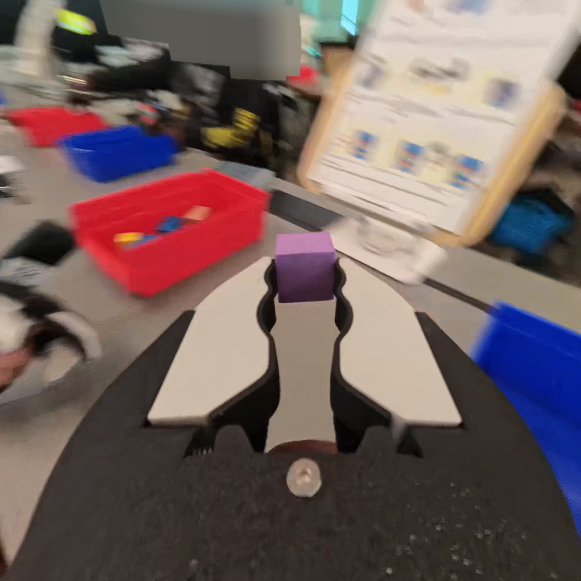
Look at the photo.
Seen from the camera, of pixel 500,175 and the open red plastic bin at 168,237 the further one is the open red plastic bin at 168,237.
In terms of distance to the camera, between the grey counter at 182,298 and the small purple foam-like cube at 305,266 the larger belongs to the grey counter.
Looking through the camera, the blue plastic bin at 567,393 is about 31 centimeters away.
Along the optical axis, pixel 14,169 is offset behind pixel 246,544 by 97 centimeters.
